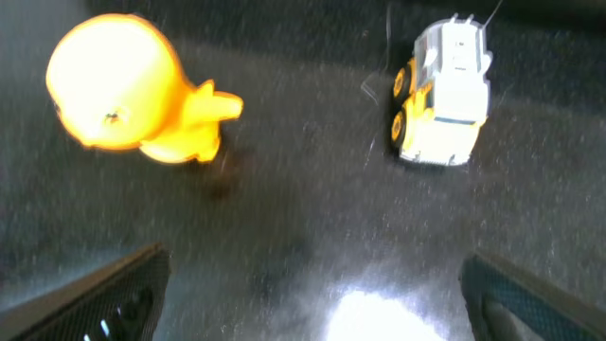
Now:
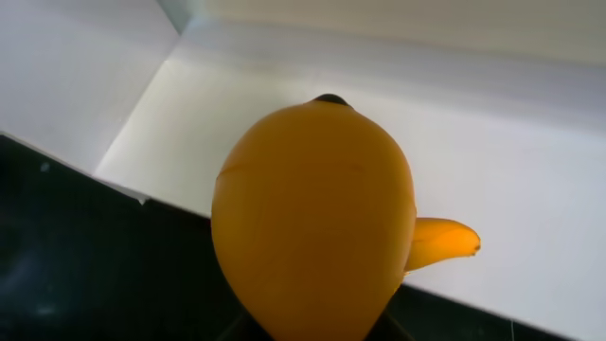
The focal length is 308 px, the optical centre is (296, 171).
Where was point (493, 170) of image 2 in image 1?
out of view
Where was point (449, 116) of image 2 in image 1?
out of view
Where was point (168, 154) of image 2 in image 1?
out of view
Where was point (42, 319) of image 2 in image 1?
out of view
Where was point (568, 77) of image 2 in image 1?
out of view
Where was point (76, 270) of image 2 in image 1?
out of view
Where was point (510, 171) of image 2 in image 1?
out of view
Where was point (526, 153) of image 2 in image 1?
out of view
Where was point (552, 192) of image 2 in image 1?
out of view
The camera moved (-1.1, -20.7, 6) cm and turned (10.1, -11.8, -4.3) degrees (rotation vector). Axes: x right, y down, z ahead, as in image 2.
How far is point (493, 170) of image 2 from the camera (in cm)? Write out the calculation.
Match in image 1: out of view, so can't triangulate
Depth by eye ≈ 21.1 cm
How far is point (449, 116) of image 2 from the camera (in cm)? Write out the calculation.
Match in image 1: out of view, so can't triangulate
Depth by eye ≈ 23.3 cm
